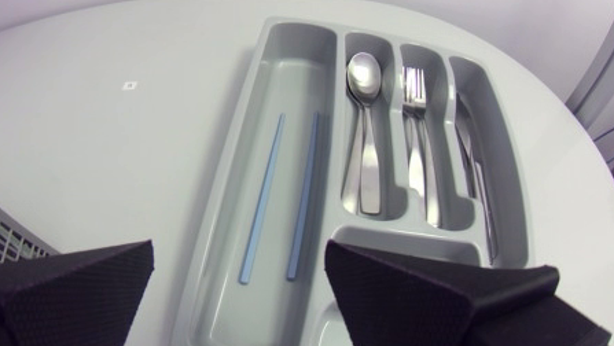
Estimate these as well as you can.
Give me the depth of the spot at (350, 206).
roughly 27.2 cm
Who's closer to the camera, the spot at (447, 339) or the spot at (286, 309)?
the spot at (447, 339)
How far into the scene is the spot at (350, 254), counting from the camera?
roughly 9.1 cm
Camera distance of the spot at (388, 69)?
roughly 33.5 cm
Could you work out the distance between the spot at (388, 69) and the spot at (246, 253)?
roughly 24.8 cm
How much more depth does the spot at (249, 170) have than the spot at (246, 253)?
roughly 3.9 cm
